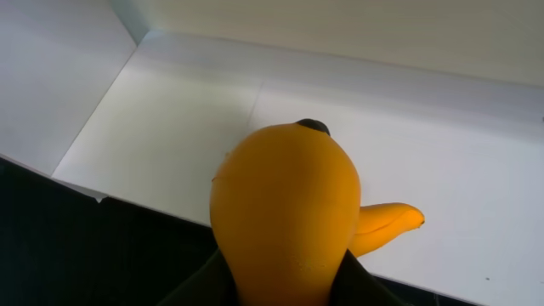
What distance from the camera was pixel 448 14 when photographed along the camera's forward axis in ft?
0.686

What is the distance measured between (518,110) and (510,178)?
67 mm

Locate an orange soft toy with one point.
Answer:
(289,213)

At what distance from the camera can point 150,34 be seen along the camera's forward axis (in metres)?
0.325

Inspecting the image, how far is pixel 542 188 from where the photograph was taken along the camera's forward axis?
7.86 inches

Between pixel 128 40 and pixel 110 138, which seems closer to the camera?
pixel 110 138

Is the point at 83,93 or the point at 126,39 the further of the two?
the point at 126,39

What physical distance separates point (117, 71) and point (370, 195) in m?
0.283

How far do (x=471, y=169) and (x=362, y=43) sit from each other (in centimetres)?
14.1

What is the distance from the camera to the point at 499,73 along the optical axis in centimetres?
24.0

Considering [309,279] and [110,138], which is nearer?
[309,279]

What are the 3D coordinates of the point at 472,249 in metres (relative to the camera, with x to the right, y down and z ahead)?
(0.141, 0.065, 0.186)

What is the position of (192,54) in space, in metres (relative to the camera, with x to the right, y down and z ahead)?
(-0.081, -0.109, 0.302)

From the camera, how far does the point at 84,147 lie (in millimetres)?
260

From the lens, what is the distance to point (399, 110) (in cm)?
24.2

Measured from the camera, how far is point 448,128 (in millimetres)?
229

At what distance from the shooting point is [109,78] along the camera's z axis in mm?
289

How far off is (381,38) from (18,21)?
28.6cm
